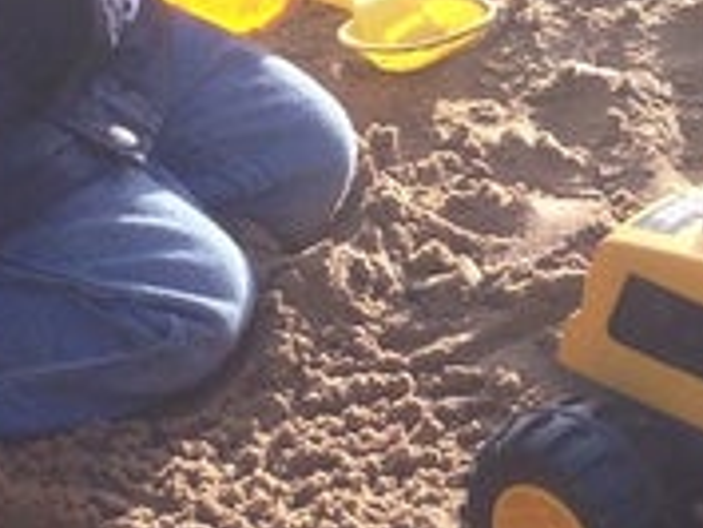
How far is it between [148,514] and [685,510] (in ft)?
1.64

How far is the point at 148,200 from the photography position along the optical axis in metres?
2.51

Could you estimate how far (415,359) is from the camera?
7.92ft

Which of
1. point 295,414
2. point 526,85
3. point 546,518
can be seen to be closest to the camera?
point 546,518

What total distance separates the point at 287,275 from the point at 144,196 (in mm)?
153

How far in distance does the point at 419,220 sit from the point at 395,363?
0.25m

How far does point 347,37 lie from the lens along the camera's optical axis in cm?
287

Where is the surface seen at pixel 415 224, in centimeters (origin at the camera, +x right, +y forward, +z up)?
(6, 261, 4)

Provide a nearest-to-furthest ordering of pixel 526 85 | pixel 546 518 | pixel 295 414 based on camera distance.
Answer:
pixel 546 518 < pixel 295 414 < pixel 526 85

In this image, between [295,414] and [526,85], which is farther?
[526,85]

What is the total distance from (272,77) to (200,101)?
77 mm

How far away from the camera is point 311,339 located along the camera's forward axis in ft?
8.07

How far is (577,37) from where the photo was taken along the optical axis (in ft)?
9.47

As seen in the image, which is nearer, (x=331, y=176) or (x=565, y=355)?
(x=565, y=355)

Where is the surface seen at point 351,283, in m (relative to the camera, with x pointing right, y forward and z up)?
(0.00, 2.52, -0.02)

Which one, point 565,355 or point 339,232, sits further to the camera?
point 339,232

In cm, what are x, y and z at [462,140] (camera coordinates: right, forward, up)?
(11, 273, 13)

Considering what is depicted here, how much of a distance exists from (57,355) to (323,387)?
236 mm

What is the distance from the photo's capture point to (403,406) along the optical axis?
2352mm

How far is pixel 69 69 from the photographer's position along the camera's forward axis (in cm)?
249

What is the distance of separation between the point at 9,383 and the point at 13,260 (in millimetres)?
137

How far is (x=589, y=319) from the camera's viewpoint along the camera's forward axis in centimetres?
200

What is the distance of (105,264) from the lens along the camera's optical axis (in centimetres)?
243
